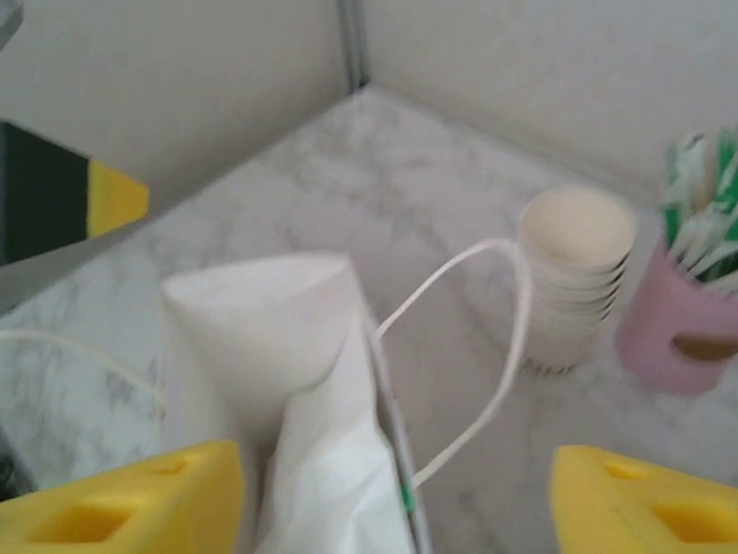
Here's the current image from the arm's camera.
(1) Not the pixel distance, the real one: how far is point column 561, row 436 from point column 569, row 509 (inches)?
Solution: 18
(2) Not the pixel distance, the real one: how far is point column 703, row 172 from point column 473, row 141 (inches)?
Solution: 17
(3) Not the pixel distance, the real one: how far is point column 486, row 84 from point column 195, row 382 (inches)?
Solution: 25
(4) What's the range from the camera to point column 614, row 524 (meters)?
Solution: 0.07
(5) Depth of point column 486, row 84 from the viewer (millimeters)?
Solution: 777
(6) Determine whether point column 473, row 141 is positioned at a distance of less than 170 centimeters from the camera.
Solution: Yes.
